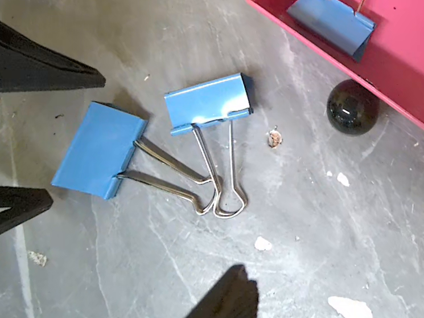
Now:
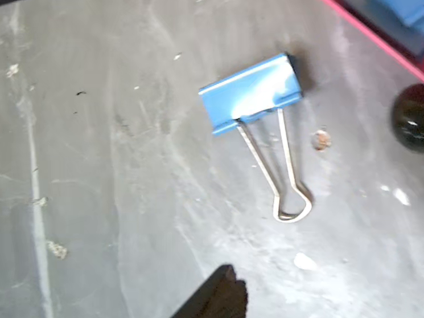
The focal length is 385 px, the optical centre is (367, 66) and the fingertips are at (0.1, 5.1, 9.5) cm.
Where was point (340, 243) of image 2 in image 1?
[293, 224]
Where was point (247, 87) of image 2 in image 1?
[207, 97]
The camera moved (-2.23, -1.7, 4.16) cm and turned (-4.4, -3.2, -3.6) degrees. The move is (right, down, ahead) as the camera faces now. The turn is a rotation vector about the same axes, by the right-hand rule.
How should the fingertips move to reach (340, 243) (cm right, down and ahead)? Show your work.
In image 1: (293, 224)
Lens distortion: small
Without the rotation = (293, 224) rotated by (4.4, 3.2, 3.6) degrees = (308, 185)
Shift in y = 185 - 243 = -58 px
Pixels from centre = 185 - 66 = 119 px
Depth = (focal length * move down - pixels from centre * move ahead) / shift = (385 * (-1.7) - 119 * 4.16) / (-58) = (-654.5 - 495.04) / (-58) = -1149.54 / (-58) = 19.8 cm
Right of the camera ~ -1.4 cm
Down from the camera ~ 8.5 cm
From the fingertips = (right, down, depth) - fingertips = (-1.4, 8.5, 19.8) - (0.1, 5.1, 9.5) = (-1.5, 3.4, 10.3) cm
Would the fingertips close on that exact spot? no
